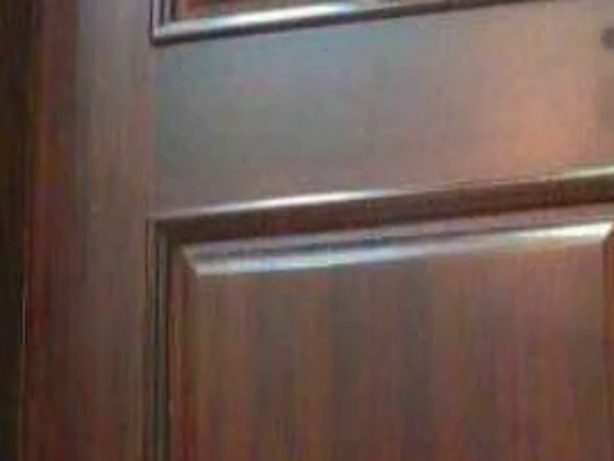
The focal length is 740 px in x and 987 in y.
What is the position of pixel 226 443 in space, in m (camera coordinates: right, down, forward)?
(-0.066, 0.140, 0.658)

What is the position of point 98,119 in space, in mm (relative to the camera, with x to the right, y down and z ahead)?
(-184, -75, 747)

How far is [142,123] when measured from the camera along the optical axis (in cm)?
73.4

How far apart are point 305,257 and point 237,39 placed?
170mm

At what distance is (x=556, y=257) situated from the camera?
597 millimetres

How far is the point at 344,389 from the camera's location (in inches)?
24.99

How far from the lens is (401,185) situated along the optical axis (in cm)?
64.9

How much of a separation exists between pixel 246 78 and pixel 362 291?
18.7cm

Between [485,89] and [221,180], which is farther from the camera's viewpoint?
[221,180]

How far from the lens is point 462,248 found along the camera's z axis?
0.623 m

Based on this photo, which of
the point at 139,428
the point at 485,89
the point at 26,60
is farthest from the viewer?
the point at 26,60

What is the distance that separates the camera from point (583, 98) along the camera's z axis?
613 millimetres

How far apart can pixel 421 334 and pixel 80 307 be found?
1.020 ft

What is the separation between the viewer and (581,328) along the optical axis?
0.580 meters

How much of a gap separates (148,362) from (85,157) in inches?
6.27

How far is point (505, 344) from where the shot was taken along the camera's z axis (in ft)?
1.960

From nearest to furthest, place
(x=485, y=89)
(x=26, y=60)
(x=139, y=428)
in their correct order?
(x=485, y=89), (x=139, y=428), (x=26, y=60)

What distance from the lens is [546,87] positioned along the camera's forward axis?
0.624 meters

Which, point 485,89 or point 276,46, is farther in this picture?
point 276,46

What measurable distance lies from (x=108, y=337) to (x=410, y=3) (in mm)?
352

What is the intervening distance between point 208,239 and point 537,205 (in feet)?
0.966

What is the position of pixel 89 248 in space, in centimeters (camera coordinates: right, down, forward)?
(-18.9, 1.5, 72.6)
